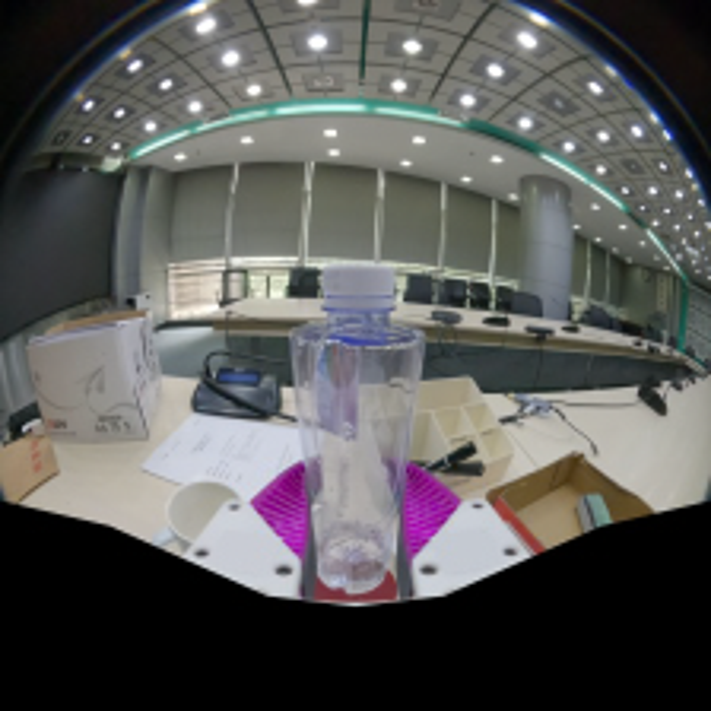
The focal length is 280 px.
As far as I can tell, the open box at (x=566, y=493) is 0.31 m from the camera.
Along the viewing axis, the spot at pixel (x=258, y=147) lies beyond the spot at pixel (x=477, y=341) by 1.57 m.
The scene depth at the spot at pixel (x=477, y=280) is 5.50 m.
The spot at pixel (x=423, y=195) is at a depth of 4.73 m.
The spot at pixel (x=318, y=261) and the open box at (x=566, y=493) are 4.98 m apart.
